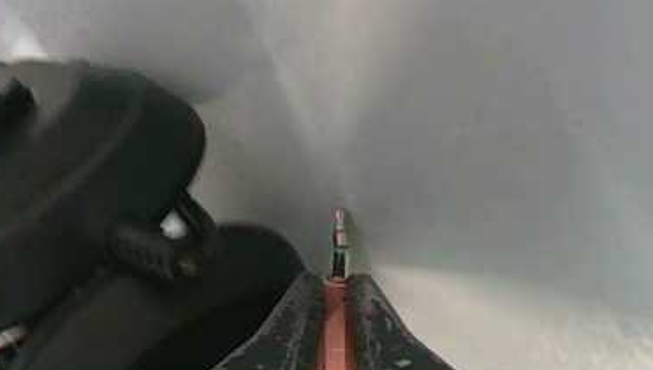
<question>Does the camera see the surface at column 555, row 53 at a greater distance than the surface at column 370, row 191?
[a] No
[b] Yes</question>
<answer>[a]</answer>
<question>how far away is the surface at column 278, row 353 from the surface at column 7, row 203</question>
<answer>3 in</answer>
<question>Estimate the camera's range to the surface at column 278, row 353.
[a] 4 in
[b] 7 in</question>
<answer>[a]</answer>
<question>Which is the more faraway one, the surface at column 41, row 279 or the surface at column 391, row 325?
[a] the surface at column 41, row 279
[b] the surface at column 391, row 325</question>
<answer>[a]</answer>
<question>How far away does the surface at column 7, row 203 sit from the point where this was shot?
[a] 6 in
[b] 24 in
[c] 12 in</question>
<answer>[a]</answer>
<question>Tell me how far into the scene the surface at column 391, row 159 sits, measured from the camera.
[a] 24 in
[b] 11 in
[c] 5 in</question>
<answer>[c]</answer>
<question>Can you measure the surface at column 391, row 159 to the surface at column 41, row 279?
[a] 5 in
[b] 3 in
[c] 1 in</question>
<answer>[b]</answer>
